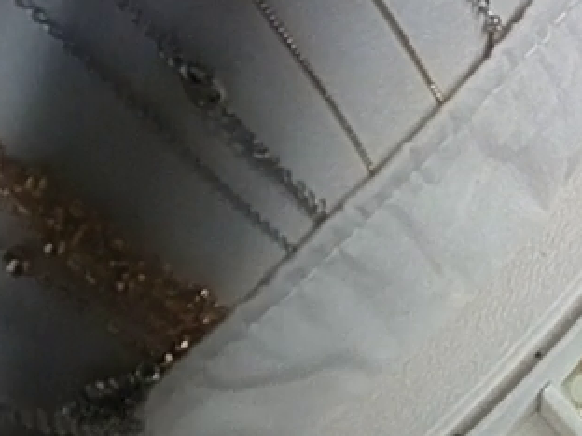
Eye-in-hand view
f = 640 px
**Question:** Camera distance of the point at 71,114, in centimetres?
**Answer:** 7.5

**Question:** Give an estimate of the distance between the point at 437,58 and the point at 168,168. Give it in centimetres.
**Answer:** 4.9

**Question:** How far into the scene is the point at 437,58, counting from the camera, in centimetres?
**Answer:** 10.3

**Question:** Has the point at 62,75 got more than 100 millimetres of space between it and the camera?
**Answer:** No.

